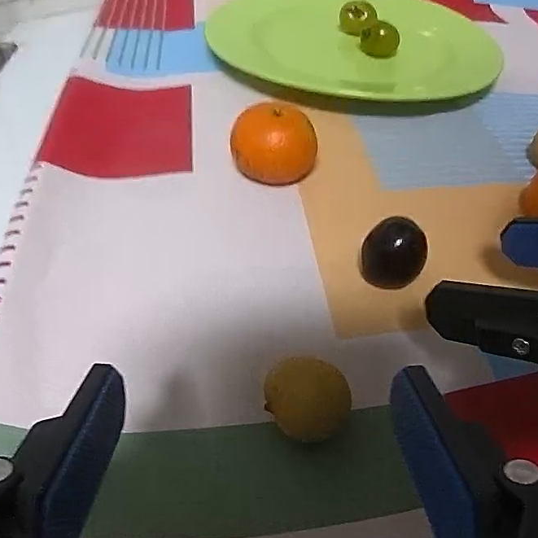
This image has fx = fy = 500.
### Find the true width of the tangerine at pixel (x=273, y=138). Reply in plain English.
From the image, the width of the tangerine at pixel (x=273, y=138) is estimated at 4.0 cm.

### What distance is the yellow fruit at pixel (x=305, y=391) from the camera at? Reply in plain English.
From where the picture was taken, the yellow fruit at pixel (x=305, y=391) is about 14.0 cm away.

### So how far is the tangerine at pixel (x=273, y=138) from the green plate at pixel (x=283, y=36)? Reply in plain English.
Measured in 3D, the distance from the tangerine at pixel (x=273, y=138) to the green plate at pixel (x=283, y=36) is 17.1 cm.

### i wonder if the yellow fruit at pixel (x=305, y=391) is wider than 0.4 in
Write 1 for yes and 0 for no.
1

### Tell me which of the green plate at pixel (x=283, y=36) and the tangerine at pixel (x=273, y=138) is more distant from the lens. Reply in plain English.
Between the tangerine at pixel (x=273, y=138) and the green plate at pixel (x=283, y=36), the one that lies farther from the camera is the green plate.

